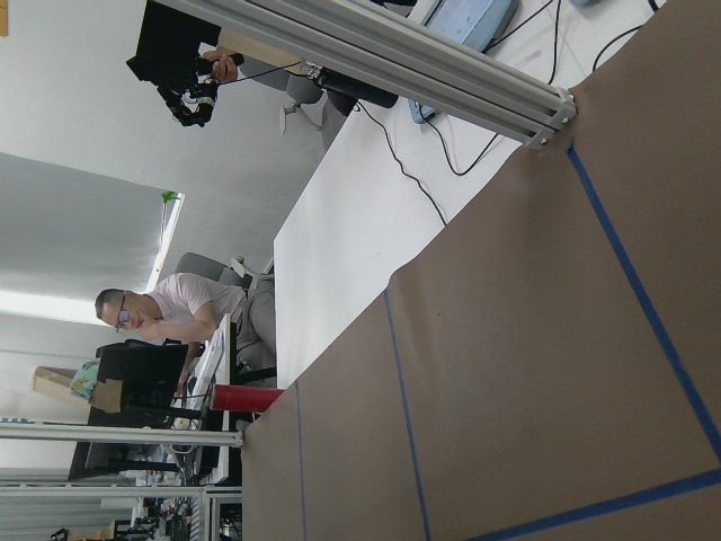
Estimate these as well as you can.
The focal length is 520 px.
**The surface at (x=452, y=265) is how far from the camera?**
Approx. 72.6 centimeters.

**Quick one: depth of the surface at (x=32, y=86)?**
Approx. 253.8 centimeters.

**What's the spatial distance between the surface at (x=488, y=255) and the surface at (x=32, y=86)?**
Approx. 272.6 centimeters.

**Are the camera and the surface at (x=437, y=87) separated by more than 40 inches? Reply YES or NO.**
NO.

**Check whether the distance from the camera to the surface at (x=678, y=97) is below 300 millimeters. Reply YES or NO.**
NO.

